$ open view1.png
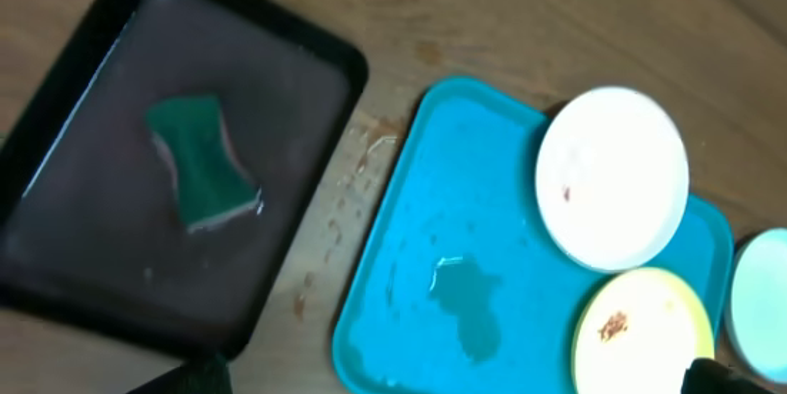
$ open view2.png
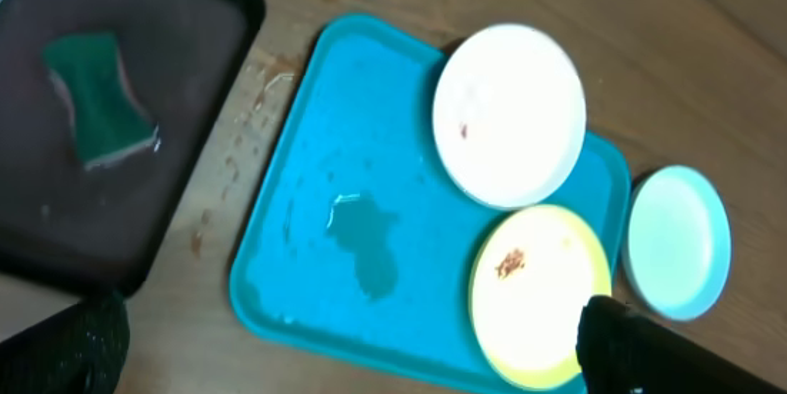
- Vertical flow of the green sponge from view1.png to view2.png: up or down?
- up
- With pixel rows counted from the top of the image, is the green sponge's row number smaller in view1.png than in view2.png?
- no
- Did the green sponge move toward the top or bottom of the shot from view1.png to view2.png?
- top
